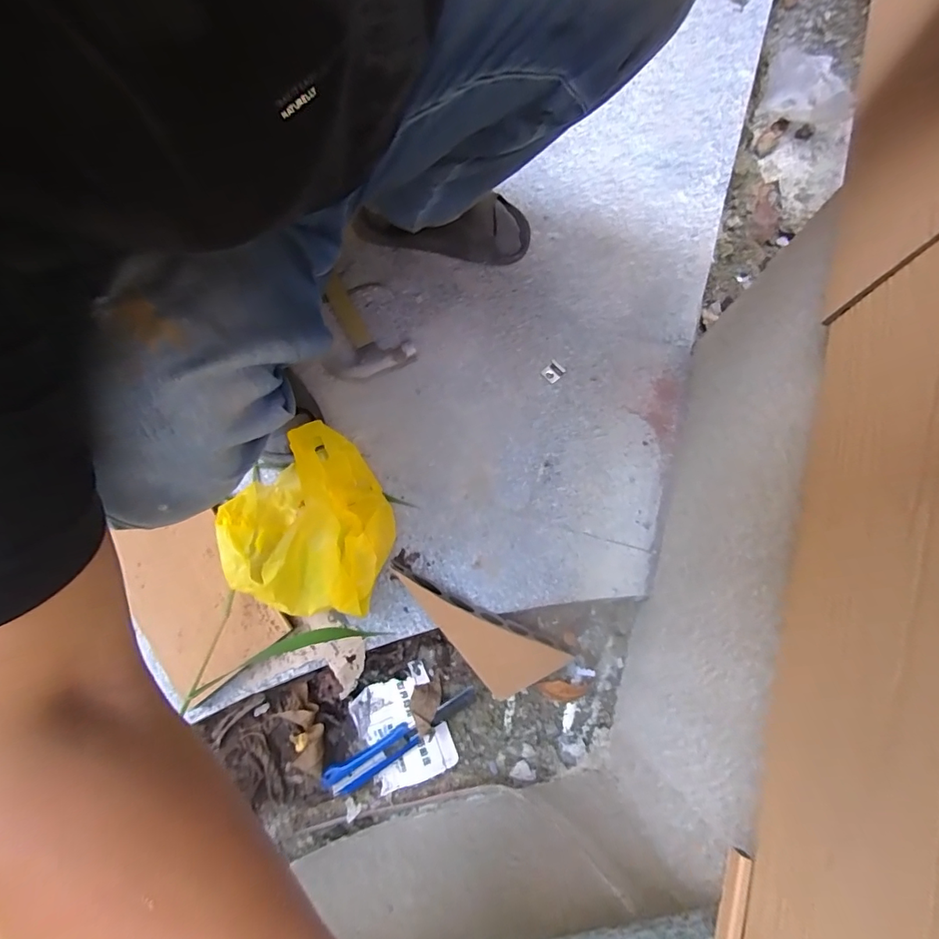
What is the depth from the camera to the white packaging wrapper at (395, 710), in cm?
59.3
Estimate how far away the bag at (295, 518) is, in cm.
55.4
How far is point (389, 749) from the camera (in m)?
0.579
